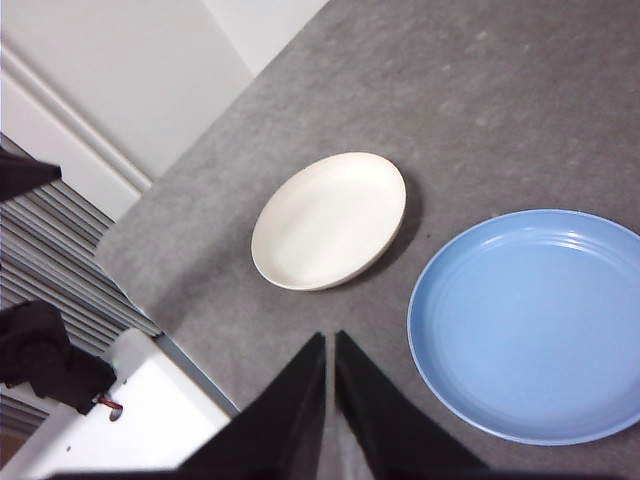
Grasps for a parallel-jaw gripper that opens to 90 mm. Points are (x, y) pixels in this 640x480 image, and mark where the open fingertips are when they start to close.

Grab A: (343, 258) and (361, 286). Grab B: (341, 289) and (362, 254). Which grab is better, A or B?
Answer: A

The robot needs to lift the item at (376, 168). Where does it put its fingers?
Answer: [[350, 245], [354, 291]]

